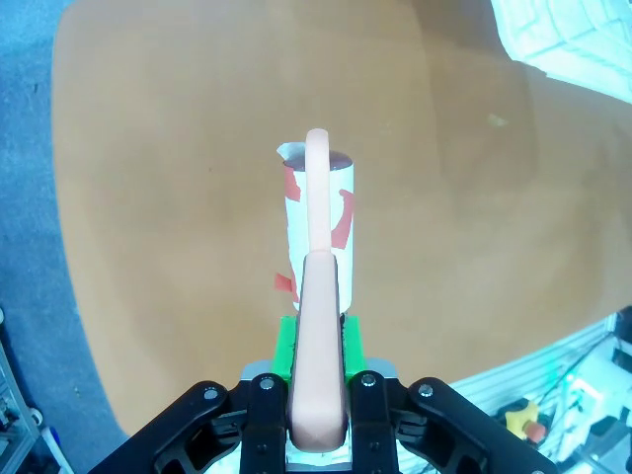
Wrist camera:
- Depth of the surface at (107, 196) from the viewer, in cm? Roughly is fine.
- 36 cm
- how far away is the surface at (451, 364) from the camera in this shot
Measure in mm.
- 480 mm
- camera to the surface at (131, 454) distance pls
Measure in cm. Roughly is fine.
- 8 cm
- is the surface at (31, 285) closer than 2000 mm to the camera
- yes
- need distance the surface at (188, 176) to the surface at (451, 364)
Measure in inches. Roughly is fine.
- 17 in
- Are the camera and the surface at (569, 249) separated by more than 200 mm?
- yes
